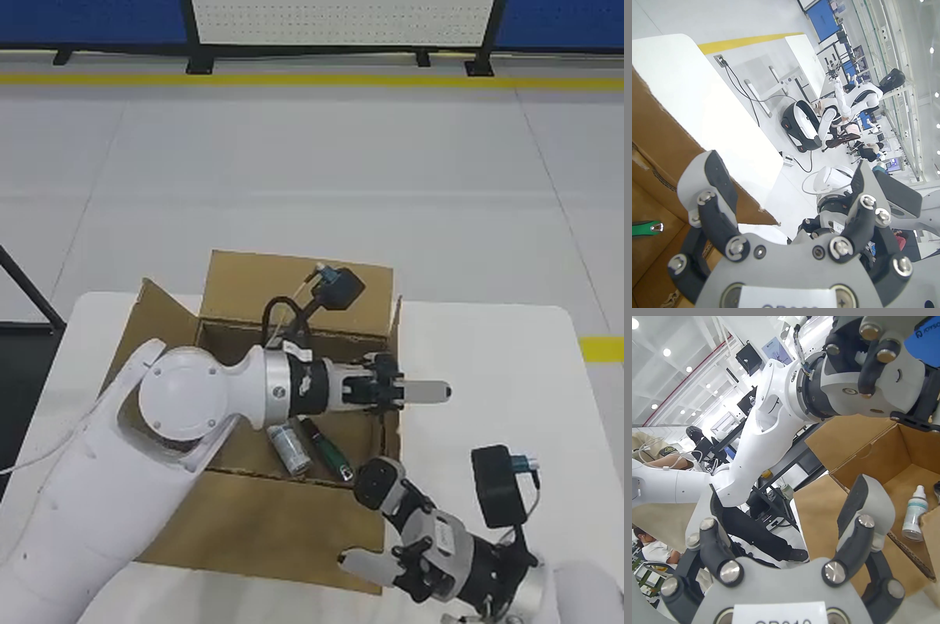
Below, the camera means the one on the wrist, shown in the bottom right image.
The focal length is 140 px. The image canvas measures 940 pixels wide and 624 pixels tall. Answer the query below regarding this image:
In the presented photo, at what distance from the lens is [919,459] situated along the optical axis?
36.4 centimetres

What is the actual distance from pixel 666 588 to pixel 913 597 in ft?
1.250

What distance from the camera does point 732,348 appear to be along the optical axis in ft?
14.456

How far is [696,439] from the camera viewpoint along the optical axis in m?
1.520

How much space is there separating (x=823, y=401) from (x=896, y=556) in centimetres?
21.1

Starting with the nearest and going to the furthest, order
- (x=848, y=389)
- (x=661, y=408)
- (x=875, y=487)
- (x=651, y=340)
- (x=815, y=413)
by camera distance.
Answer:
(x=875, y=487) → (x=848, y=389) → (x=815, y=413) → (x=651, y=340) → (x=661, y=408)

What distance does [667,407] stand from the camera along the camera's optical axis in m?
4.582

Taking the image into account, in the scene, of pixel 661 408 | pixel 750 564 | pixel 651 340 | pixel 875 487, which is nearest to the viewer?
pixel 750 564

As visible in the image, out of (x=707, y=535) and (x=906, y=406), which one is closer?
(x=707, y=535)

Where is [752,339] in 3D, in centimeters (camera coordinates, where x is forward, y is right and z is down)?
(327.8, -81.6, -320.1)

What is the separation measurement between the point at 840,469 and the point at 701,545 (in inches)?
15.59

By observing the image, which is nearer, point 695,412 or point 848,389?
point 848,389

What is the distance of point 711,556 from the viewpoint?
0.065 meters

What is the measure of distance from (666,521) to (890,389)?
830 mm

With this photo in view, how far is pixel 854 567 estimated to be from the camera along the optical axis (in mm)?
59

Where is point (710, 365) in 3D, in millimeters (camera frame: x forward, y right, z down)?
(4506, -2516, -3430)

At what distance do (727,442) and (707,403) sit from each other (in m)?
5.815

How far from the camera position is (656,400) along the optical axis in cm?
436.2

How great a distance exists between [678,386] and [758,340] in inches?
127.51

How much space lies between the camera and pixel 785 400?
180mm

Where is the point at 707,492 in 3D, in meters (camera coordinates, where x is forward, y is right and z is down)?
(0.105, -0.057, 0.017)

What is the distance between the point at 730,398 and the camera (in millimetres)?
5217
